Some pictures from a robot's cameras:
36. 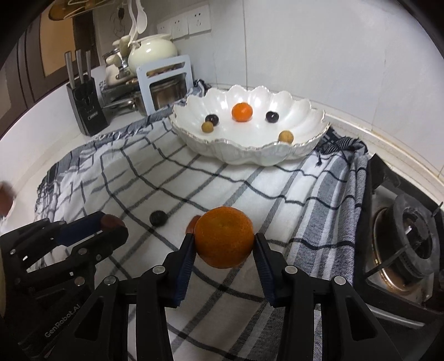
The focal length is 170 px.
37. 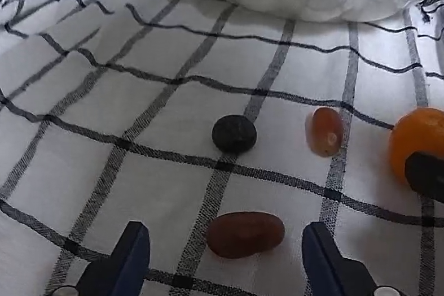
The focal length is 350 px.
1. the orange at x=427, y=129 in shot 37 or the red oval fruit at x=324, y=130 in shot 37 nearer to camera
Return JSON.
{"value": "orange"}
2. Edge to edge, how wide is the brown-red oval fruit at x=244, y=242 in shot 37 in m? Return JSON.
{"value_m": 0.019}
